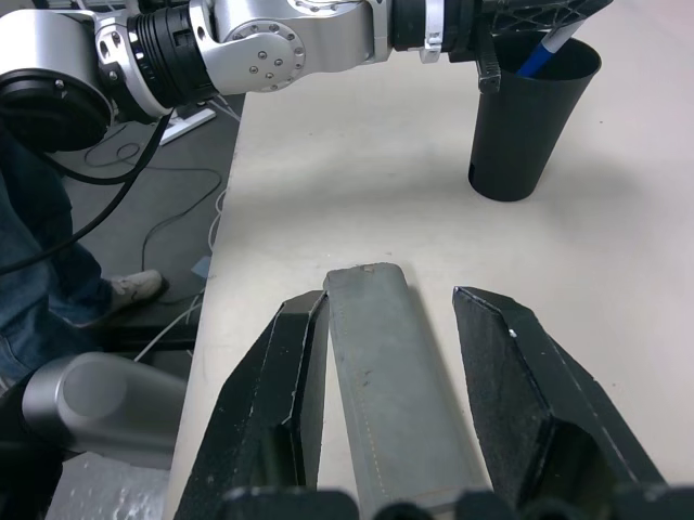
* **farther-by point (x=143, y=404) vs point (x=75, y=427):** 5.7 cm
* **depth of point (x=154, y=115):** 27.6 cm
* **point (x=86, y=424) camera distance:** 36.6 cm
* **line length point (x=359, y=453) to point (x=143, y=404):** 28.7 cm
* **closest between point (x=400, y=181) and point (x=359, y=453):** point (x=359, y=453)
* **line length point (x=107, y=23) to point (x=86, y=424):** 31.5 cm
